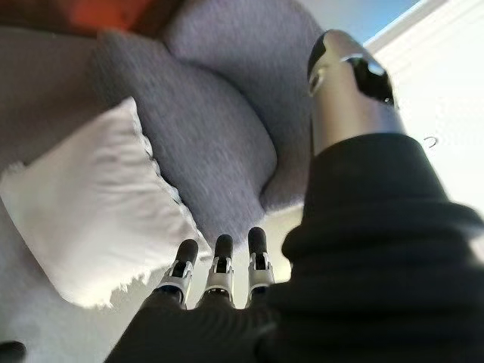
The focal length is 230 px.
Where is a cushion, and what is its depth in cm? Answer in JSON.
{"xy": [91, 205], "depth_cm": 45.9}
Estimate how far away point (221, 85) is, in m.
0.850
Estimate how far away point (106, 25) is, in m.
1.047
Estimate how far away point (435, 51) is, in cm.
147.7
